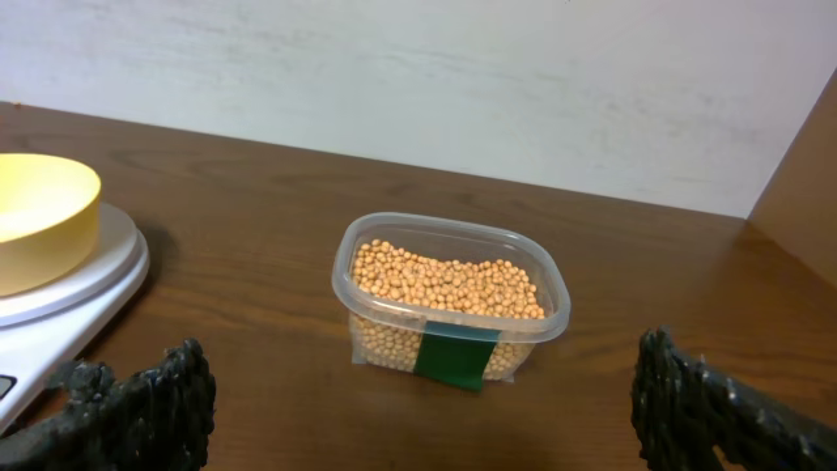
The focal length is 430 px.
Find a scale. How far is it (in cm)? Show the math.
Pixel: (54, 315)
Edge pixels: (30, 291), (85, 344)
Span in the image = sqrt((85 - 30)**2 + (344 - 291)**2) = 76 px
Real span ~ 4.5 cm
Depth = focal length * real span / span in the image = 430 * 4.5 / 76 = 25.5 cm
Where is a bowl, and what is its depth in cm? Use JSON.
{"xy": [50, 185], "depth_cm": 30.6}
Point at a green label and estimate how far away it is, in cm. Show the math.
Pixel: (451, 360)
Edge pixels: (422, 343), (486, 360)
Span in the image = sqrt((486 - 422)**2 + (360 - 343)**2) = 66 px
Real span ~ 4.5 cm
Depth = focal length * real span / span in the image = 430 * 4.5 / 66 = 29.3 cm
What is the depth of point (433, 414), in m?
0.276
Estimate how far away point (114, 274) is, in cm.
29.1
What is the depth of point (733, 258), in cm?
54.6
